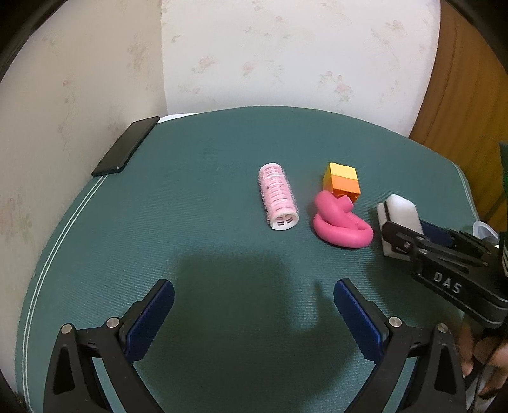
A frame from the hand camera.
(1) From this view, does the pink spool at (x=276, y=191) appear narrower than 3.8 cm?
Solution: yes
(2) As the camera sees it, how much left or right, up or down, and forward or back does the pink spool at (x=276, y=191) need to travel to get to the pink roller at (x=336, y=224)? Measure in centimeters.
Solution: 5.2 cm right, 3.0 cm down and 1.6 cm back
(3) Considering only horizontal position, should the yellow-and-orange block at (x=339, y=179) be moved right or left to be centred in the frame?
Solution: left
